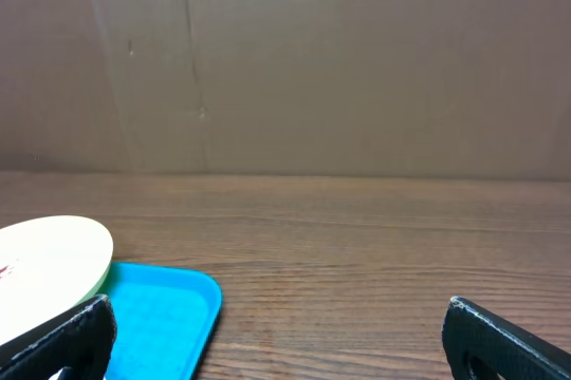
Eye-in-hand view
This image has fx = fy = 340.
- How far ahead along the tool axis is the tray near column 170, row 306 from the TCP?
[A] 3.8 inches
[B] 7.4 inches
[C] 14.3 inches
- B
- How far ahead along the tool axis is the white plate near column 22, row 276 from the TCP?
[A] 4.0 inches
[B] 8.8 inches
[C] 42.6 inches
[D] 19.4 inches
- B
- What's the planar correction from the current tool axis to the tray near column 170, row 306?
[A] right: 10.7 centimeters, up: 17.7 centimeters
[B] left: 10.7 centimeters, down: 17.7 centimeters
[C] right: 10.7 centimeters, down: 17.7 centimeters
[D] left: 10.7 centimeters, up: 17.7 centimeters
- B
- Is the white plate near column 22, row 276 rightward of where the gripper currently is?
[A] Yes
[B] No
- B
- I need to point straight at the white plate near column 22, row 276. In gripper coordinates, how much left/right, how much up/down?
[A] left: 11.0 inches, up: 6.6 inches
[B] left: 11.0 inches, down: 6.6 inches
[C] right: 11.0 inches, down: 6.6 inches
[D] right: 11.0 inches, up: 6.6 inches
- B
